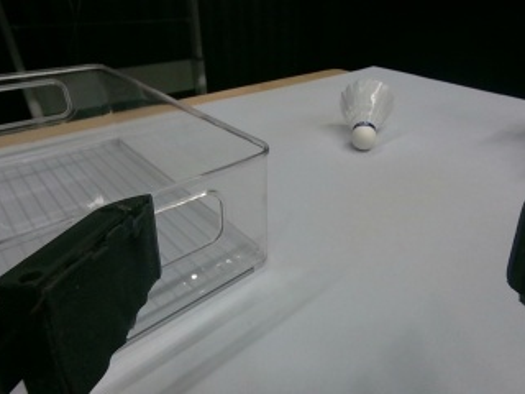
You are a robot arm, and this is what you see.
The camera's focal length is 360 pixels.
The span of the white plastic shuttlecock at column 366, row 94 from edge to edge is 5 cm.
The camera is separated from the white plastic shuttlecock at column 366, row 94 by 39 cm.
